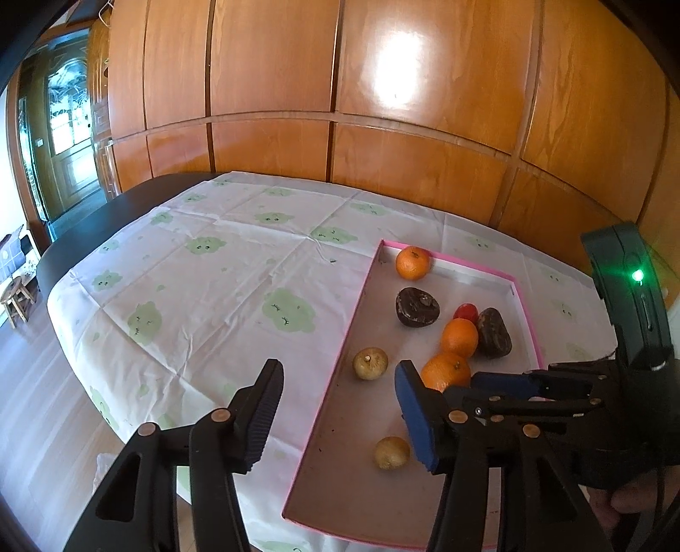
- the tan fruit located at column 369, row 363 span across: 3 cm.
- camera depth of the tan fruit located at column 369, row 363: 19 cm.
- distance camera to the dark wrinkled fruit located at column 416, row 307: 24 cm.
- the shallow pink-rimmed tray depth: 13 cm.
